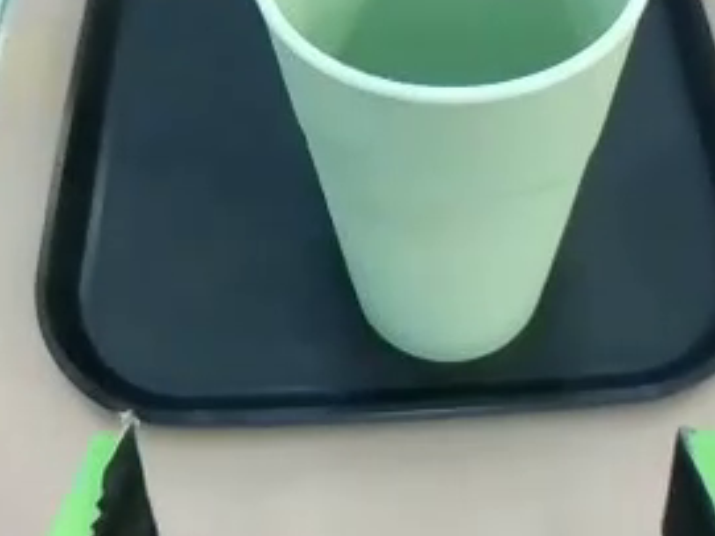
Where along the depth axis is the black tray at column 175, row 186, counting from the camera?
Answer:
Roughly 36.4 cm
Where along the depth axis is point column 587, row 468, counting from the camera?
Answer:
Roughly 30.2 cm
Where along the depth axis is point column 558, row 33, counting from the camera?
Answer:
Roughly 24.5 cm
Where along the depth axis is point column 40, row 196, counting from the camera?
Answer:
Roughly 36.8 cm
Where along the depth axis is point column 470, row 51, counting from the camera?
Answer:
Roughly 27.5 cm
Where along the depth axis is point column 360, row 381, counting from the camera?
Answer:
Roughly 32.0 cm
